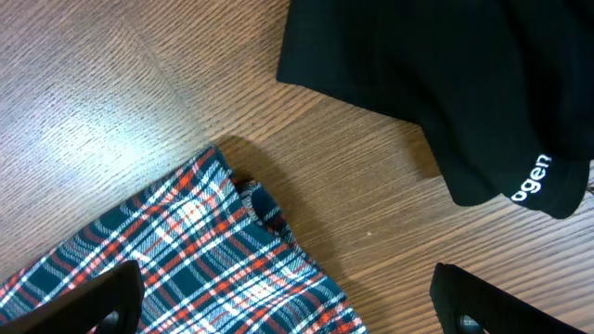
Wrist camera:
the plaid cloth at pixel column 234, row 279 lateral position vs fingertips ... 0.04 metres to the left
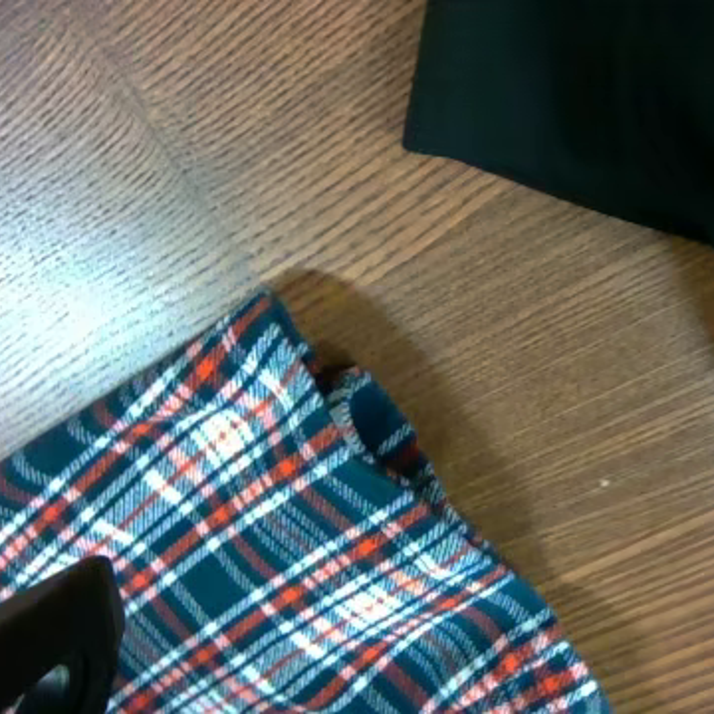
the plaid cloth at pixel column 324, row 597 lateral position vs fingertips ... 0.04 metres to the left
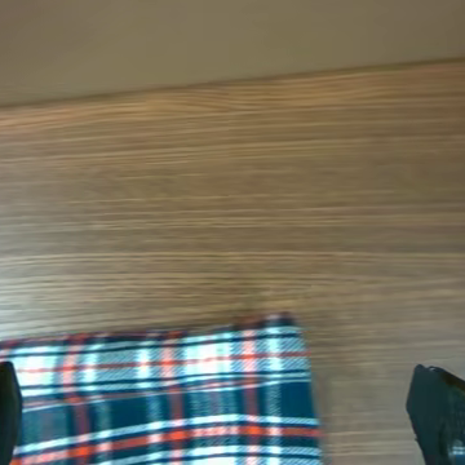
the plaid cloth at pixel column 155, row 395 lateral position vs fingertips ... 0.04 metres to the left
